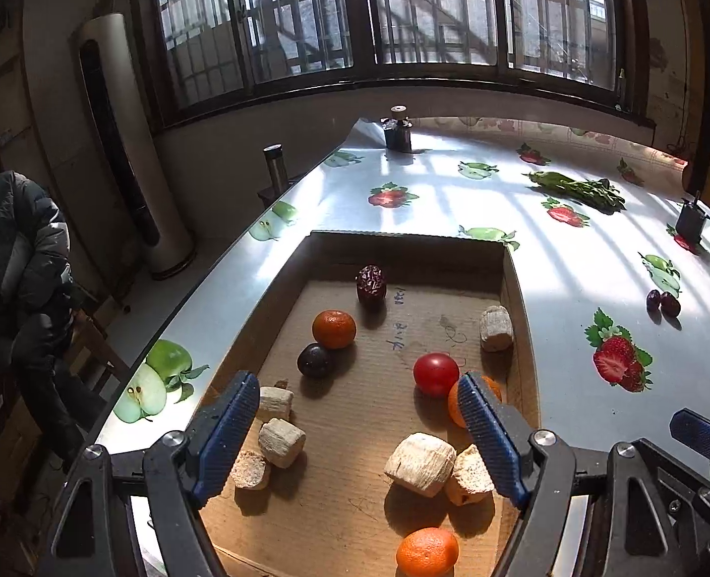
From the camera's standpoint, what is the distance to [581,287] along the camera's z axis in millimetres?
260

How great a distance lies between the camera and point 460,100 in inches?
41.24

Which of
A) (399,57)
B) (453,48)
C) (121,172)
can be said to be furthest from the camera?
(121,172)

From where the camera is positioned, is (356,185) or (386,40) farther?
(386,40)

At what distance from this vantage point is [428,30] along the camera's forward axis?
3.265 feet

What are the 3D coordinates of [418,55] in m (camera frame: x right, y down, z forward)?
(0.284, -1.055, 1.093)

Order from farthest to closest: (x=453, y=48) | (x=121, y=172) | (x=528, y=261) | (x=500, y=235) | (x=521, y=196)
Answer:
(x=121, y=172)
(x=453, y=48)
(x=521, y=196)
(x=500, y=235)
(x=528, y=261)

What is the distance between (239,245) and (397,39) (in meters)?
1.336

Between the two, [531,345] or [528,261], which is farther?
[528,261]

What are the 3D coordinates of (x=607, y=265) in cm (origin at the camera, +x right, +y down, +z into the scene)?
(30.0, -2.8, 27.8)

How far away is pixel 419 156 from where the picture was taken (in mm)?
579

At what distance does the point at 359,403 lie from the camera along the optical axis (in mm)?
207

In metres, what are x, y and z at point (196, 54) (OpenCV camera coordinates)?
(-0.981, -1.441, 1.311)

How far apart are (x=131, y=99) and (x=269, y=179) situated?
3.322 ft

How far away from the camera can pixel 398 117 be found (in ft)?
1.903

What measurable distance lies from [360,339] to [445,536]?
0.540ft

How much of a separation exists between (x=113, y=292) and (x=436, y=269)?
1.992 meters

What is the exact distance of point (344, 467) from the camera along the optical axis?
17.2cm

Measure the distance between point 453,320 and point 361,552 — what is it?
192mm

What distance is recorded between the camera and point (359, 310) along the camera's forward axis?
0.275 m

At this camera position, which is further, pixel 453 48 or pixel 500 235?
pixel 453 48

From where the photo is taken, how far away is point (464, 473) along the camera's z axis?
13.9cm

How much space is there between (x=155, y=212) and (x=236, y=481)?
1838 mm
